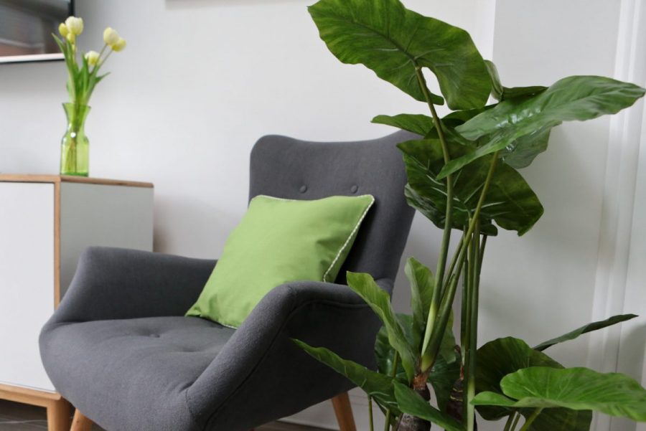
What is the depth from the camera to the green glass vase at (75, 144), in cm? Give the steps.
Edges: (75, 104), (72, 175)
Actual span across the line of sight ≈ 24.2 cm
Span in the image = √((75 - 72)² + (175 - 104)²) = 71 px
Focal length ≈ 540 px
Distance = focal length · actual span / span in the image = 540 · 24.2 / 71 = 184.1 cm
